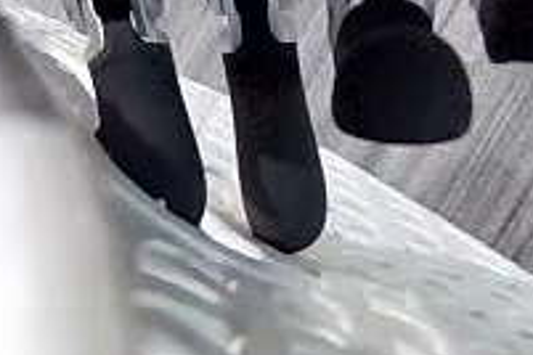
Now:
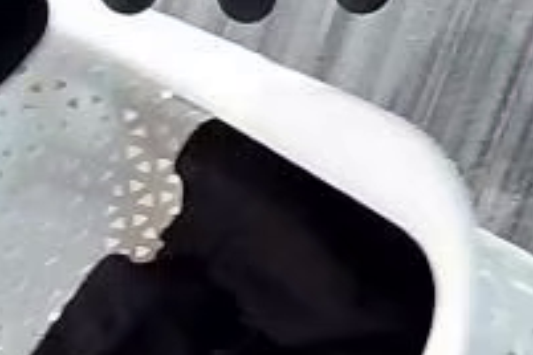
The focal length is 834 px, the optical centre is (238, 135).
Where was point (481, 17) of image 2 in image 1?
[501, 148]
